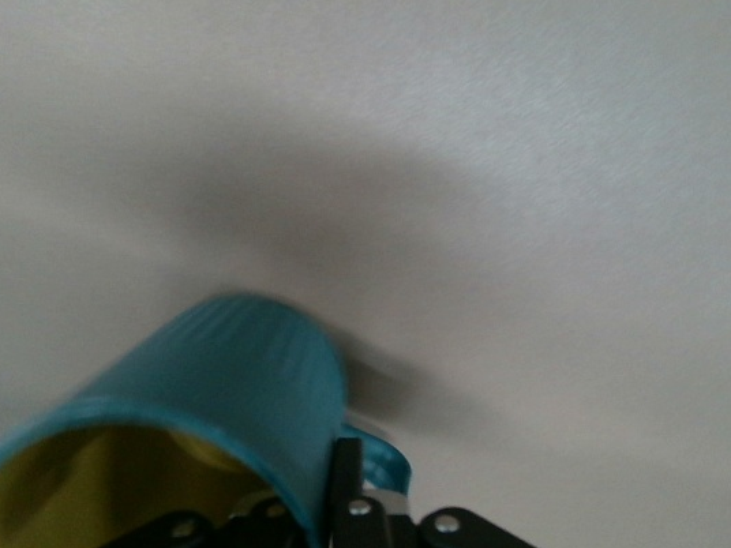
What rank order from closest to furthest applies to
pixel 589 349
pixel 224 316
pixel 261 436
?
1. pixel 261 436
2. pixel 224 316
3. pixel 589 349

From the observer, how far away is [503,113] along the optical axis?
17.6 centimetres

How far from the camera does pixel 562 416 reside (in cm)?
19.9

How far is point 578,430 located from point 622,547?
2.21 inches

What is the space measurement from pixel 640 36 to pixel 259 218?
0.458ft

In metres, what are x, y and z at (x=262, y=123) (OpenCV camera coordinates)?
(-0.035, -0.052, 0.181)

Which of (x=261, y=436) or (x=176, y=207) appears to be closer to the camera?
(x=261, y=436)

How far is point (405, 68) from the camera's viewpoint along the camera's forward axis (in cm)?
17.4

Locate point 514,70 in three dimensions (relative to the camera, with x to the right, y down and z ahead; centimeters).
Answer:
(4.9, -6.7, 17.3)

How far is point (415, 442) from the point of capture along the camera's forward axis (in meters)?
0.205

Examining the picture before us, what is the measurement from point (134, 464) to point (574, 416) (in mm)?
159

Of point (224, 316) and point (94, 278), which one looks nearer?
point (224, 316)

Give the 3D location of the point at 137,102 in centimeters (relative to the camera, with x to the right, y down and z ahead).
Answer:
(-7.9, -5.9, 18.2)

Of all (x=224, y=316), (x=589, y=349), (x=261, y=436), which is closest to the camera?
(x=261, y=436)

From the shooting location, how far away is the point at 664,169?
0.580 feet

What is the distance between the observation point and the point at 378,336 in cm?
19.6

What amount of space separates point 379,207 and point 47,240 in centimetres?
12.4

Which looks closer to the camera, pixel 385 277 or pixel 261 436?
pixel 261 436

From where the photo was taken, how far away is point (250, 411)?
12.2 centimetres

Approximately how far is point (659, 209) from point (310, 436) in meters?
0.139

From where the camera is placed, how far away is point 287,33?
174mm

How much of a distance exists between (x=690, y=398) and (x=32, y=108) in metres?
0.261

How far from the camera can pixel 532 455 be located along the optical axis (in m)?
0.203
